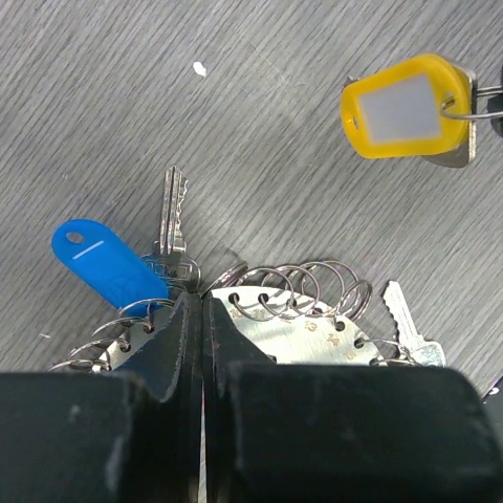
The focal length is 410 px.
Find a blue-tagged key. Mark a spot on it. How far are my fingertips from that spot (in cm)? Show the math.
Where the fingertips would meet: pixel (201, 304), depth ≈ 14.9 cm
Blue-tagged key: pixel (85, 245), depth ≈ 13.5 cm
Ahead = object depth - fingertip depth = 13.5 - 14.9 = -1.4 cm
Right of the fingertips ≈ -3.8 cm
Down from the fingertips ≈ -2.1 cm
Total distance = sqrt(ahead^2 + right^2 + down^2) = sqrt((-1.4)^2 + (-3.8)^2 + (-2.1)^2) = 4.6 cm
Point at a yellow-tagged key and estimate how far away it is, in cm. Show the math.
Pixel: (390, 109)
Opposite edges: (403, 62), (408, 155)
Apparent size = sqrt((408 - 403)^2 + (155 - 62)^2) = 93 px
Real size ≈ 2.3 cm
Depth = focal length * real size / apparent size = 410 * 2.3 / 93 = 10.1 cm
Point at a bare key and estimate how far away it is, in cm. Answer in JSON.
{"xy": [424, 351], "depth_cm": 17.8}
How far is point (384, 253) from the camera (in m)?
0.169
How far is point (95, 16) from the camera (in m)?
0.139
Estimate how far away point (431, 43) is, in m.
0.156
